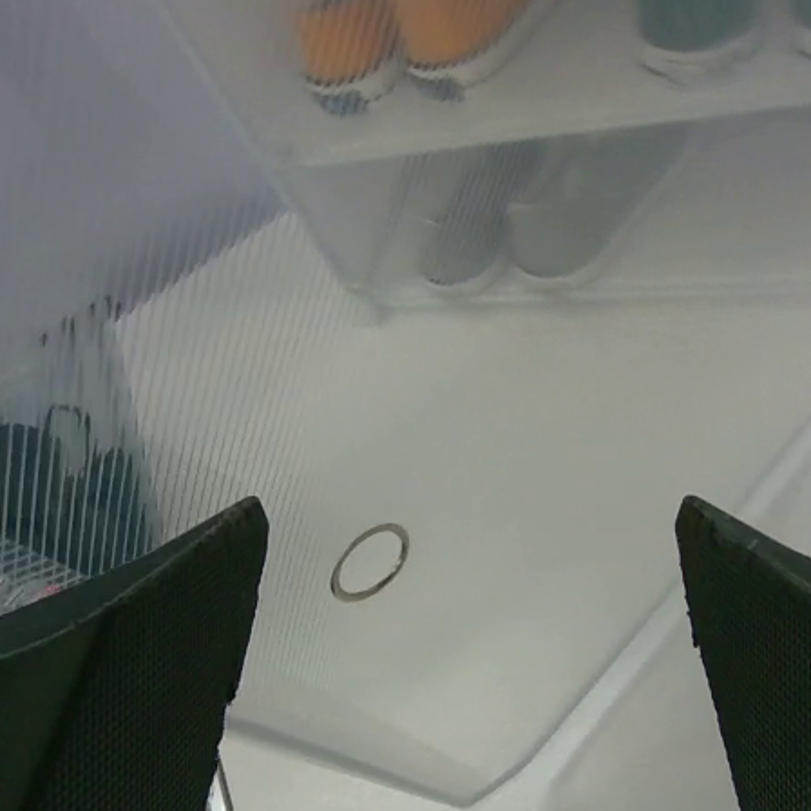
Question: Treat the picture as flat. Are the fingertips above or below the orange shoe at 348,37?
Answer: The fingertips appear below the orange shoe at 348,37 in the picture.

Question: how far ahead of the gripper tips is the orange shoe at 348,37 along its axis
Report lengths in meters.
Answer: About 0.398 meters.

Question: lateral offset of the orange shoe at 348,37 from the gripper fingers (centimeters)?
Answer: Best guess: 7.7 centimeters to the left.

